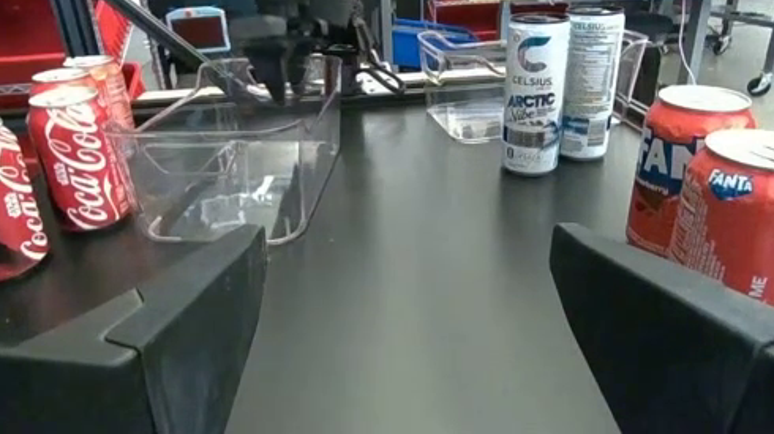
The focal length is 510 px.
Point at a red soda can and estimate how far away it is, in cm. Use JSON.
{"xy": [67, 119], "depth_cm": 42.5}
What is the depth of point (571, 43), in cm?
50.4
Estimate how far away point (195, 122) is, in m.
0.51
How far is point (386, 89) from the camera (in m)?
0.80
